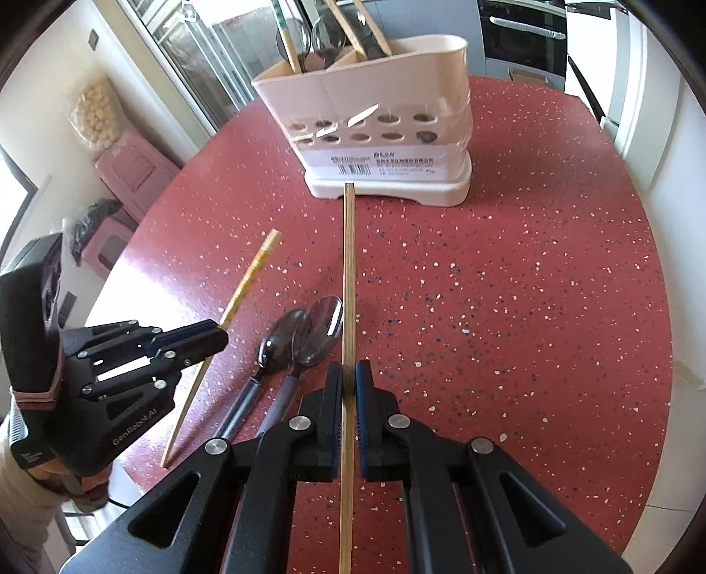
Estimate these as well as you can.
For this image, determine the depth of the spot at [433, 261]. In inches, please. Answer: 7.4
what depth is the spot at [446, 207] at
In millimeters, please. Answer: 205
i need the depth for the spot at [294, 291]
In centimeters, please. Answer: 21.0
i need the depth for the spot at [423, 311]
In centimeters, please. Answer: 17.3
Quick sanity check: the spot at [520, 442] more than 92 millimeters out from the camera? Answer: Yep.
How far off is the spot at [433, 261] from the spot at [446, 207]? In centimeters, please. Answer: 5.6
